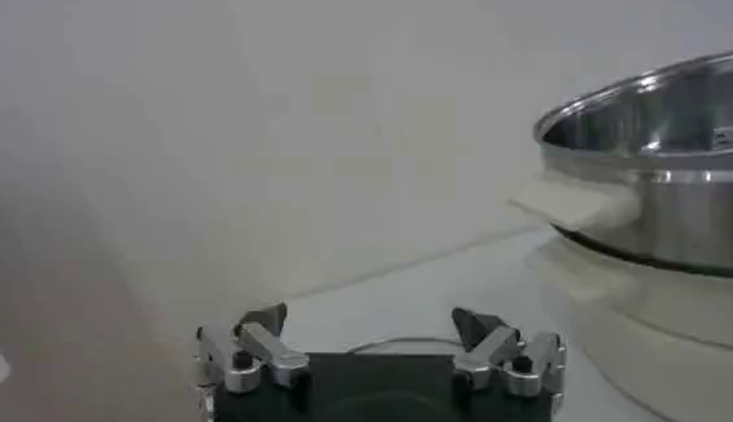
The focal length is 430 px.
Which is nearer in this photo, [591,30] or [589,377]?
[589,377]

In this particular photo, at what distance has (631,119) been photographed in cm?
41.2

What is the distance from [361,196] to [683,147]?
0.395 m

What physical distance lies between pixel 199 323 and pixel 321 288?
225 millimetres

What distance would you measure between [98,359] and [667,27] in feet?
3.397

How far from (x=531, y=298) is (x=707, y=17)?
0.444 m

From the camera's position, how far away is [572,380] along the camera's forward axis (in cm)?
39.4

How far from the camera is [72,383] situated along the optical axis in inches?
29.96

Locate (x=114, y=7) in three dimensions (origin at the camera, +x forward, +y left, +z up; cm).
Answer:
(54.5, 33.5, 27.0)

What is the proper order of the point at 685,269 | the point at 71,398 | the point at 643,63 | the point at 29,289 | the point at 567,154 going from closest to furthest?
the point at 685,269 < the point at 567,154 < the point at 643,63 < the point at 29,289 < the point at 71,398

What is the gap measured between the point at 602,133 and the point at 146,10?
1.864 ft

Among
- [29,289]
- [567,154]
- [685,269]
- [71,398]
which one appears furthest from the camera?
[71,398]

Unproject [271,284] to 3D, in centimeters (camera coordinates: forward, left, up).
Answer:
(70.5, 15.9, -12.3)

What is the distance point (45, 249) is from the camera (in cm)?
66.0

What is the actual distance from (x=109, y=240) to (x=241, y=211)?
8.78 inches

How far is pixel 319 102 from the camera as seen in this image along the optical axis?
1.976 ft

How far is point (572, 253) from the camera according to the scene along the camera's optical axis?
322 millimetres

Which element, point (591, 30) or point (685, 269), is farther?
point (591, 30)

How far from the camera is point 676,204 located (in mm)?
239

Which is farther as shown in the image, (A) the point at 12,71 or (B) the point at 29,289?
(B) the point at 29,289

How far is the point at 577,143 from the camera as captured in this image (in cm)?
39.9

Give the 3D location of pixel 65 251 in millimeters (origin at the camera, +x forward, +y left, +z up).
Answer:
(663, 486, -65)

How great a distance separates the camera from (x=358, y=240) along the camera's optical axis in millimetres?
681
